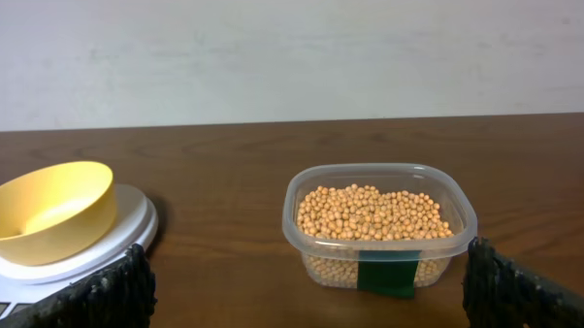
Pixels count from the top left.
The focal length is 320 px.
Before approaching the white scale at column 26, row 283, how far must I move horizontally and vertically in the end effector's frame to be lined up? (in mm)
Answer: left: 242 mm, then down: 136 mm
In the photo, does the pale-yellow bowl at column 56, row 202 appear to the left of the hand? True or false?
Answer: true
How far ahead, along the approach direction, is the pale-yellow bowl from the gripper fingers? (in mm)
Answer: 215 mm
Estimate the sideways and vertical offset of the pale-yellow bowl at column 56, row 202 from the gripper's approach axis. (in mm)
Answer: left: 266 mm, then down: 103 mm
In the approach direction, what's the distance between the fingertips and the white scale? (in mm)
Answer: 132 mm
